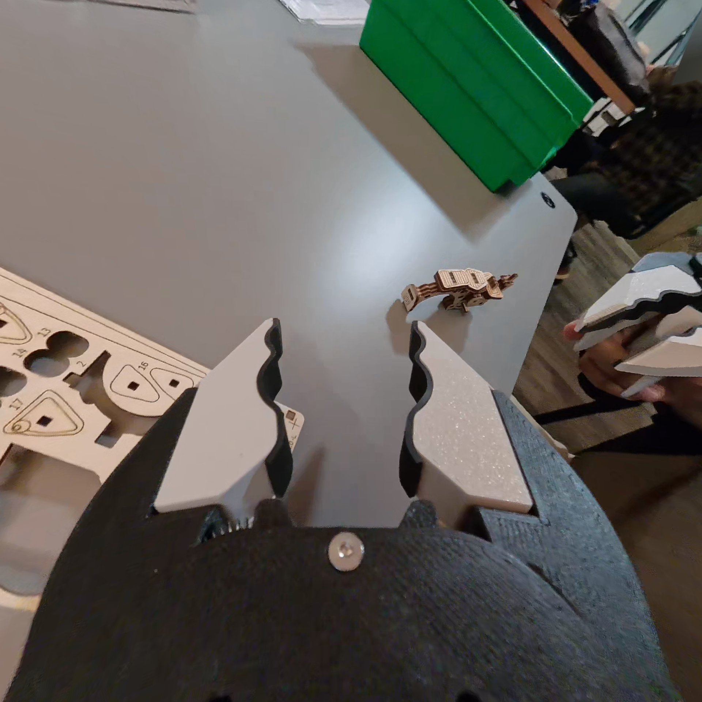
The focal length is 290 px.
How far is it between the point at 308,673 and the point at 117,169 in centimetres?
23.1

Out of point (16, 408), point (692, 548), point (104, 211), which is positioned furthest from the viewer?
point (692, 548)

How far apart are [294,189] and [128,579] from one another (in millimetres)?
240

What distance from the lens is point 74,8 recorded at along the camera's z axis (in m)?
0.199

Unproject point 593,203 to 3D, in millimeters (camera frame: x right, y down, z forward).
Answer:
(1289, -780, 1562)

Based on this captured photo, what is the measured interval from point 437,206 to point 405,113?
15.9 cm

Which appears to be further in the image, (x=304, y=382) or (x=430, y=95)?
(x=430, y=95)

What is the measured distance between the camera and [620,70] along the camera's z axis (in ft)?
3.574

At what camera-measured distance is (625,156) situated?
1.441 meters

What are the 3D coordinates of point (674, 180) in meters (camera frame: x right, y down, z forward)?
(1.553, -0.818, 1.413)

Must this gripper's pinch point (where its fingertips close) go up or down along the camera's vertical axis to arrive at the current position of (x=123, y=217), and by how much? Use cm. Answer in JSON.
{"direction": "up", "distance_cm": 5.7}

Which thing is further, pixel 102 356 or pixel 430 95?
pixel 430 95

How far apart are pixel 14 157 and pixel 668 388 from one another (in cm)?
45.6

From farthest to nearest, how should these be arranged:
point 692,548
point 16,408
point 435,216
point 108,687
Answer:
1. point 435,216
2. point 692,548
3. point 16,408
4. point 108,687

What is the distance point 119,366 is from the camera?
0.123 metres

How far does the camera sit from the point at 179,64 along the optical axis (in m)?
0.223

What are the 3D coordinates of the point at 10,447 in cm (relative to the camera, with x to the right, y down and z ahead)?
(-11.4, 3.2, 9.9)

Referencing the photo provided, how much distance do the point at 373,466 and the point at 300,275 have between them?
127 mm

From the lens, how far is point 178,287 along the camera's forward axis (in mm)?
155

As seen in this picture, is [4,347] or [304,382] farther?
[304,382]

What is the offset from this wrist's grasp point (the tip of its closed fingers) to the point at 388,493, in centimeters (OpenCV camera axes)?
(2.0, 9.2, 0.9)

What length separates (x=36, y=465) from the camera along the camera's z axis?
0.106 metres

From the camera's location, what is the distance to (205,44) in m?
0.247

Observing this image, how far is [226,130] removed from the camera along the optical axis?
218mm

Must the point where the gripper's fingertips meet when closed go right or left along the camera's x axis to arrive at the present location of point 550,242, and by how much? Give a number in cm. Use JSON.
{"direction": "right", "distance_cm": 28.3}

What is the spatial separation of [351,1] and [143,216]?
0.530m

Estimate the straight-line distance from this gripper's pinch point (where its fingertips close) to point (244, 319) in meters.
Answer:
0.061
